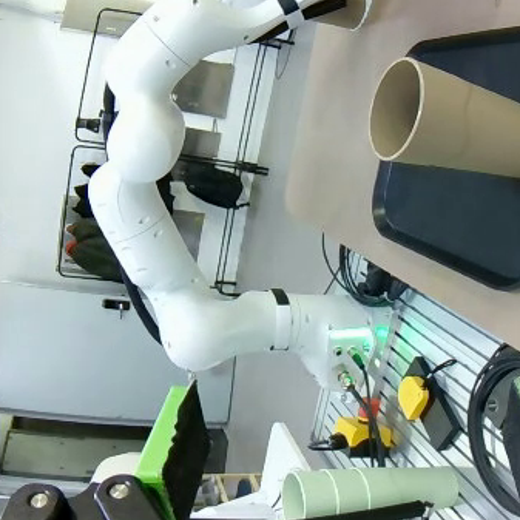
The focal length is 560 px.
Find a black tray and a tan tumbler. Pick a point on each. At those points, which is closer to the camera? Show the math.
Black tray: pixel (486, 226), depth ≈ 57.0 cm
Tan tumbler: pixel (432, 118), depth ≈ 41.4 cm
Comparison: 41.4 < 57.0
Closer to the camera: tan tumbler
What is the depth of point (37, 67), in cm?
367.3
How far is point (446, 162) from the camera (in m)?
0.459
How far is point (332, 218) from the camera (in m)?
0.927
